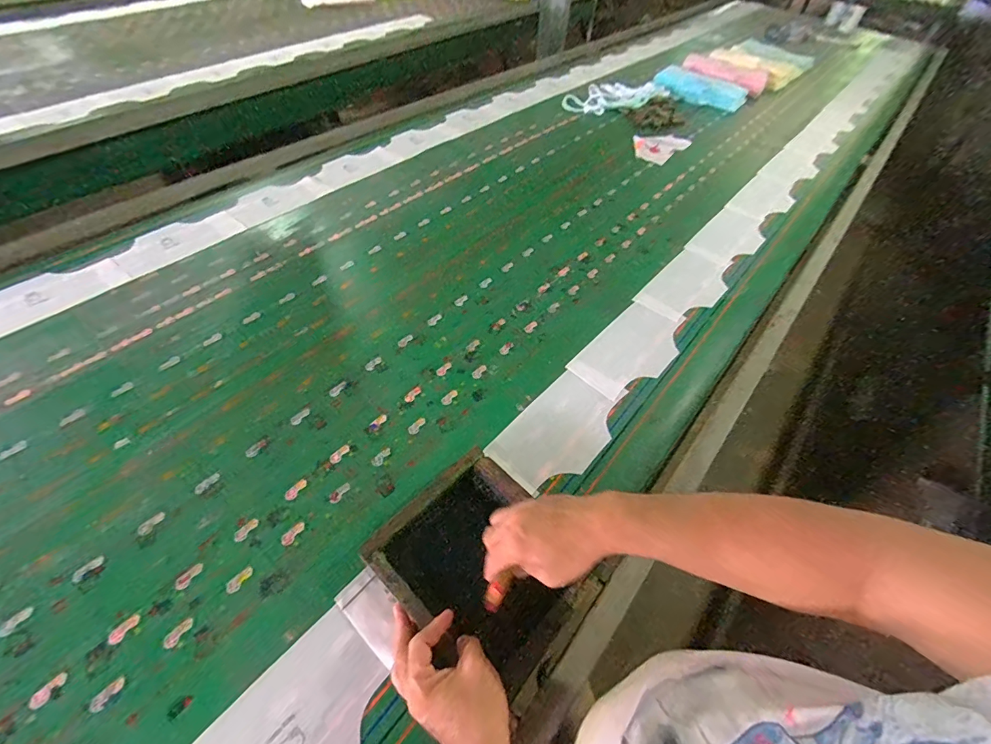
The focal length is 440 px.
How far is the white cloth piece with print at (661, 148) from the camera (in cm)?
138.8
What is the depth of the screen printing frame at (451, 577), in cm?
54.9
